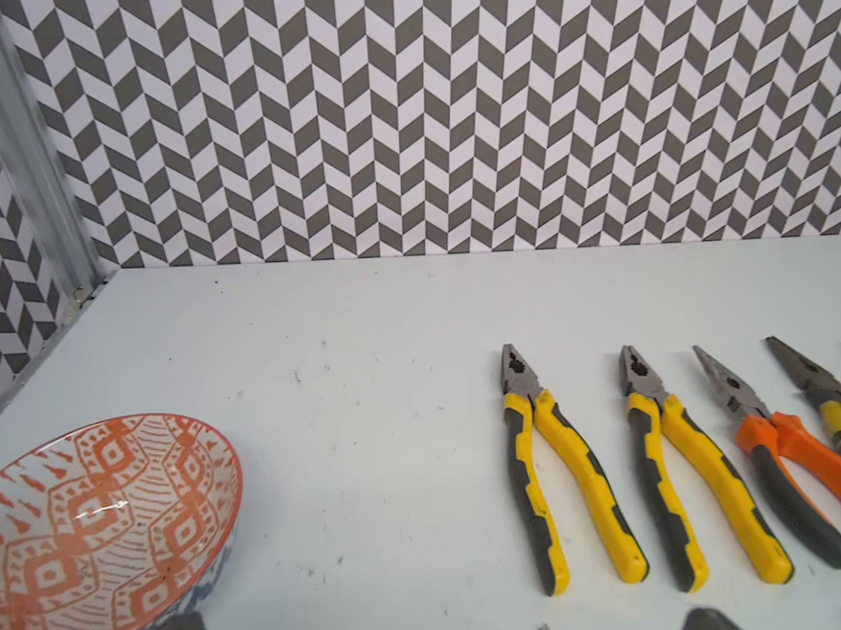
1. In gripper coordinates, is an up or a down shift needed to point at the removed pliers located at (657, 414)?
down
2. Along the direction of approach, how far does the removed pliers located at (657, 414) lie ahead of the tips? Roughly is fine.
approx. 201 millimeters
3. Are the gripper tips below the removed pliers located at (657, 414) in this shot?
yes
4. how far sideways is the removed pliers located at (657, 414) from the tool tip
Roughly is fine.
right 151 millimeters
